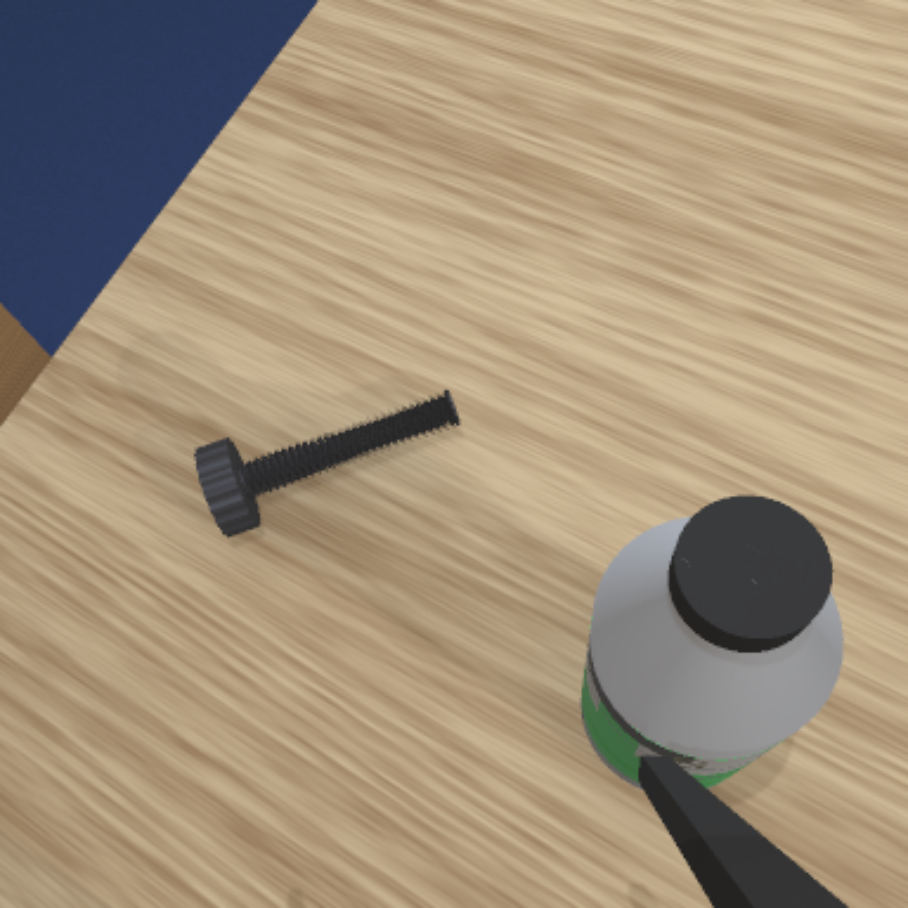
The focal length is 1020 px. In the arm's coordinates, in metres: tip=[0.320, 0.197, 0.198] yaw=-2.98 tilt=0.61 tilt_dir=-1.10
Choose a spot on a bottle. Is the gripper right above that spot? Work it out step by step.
Bottle: pixel (715, 667)
Where the gripper would land if it went straight down: (462, 845)
Error right in the picture ≈ 0.069 m
Error up in the picture ≈ 0.029 m
Picture right, in the arm's axes = (cos(yaw), sin(yaw)) = (cos(-2.98), sin(-2.98)) = (-0.987, -0.161)
Picture up, in the arm's axes = (-sin(yaw), cos(yaw)) = (0.161, -0.987)
Move = error right * picture right + error up * picture up = 0.069 * (-0.987, -0.161) + 0.029 * (0.161, -0.987) = (-0.063, -0.040) m
New position = tip + move = (0.320, 0.197) + (-0.063, -0.040) = (0.257, 0.157) m
Length of the move = sqrt((-0.063)^2 + (-0.040)^2) = 0.075 m
Lined up (within 0.02 m)? 0.075 >= 0.02, so no
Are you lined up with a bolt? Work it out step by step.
Bolt: pixel (268, 474)
Where the gripper would land if it went straight down: (462, 845)
Error right in the picture ≈ -0.068 m
Error up in the picture ≈ 0.137 m
Picture right, in the arm's axes = (cos(yaw), sin(yaw)) = (cos(-2.98), sin(-2.98)) = (-0.987, -0.161)
Picture up, in the arm's axes = (-sin(yaw), cos(yaw)) = (0.161, -0.987)
Move = error right * picture right + error up * picture up = -0.068 * (-0.987, -0.161) + 0.137 * (0.161, -0.987) = (0.089, -0.124) m
New position = tip + move = (0.320, 0.197) + (0.089, -0.124) = (0.409, 0.073) m
Length of the move = sqrt(0.089^2 + (-0.124)^2) = 0.153 m
Lined up (within 0.02 m)? 0.153 >= 0.02, so no
